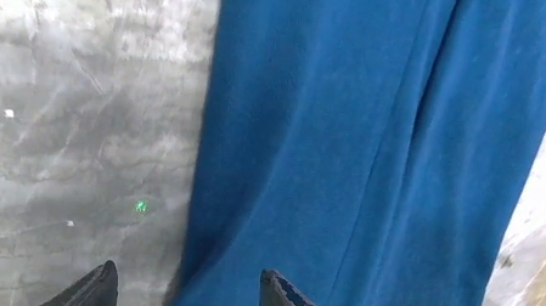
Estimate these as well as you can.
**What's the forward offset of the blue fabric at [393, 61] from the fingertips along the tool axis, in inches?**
Estimated 3.9 in.

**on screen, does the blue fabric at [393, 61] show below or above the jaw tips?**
The blue fabric at [393, 61] appears above the jaw tips in the picture.

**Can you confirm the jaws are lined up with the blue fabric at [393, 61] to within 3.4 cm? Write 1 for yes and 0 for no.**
0

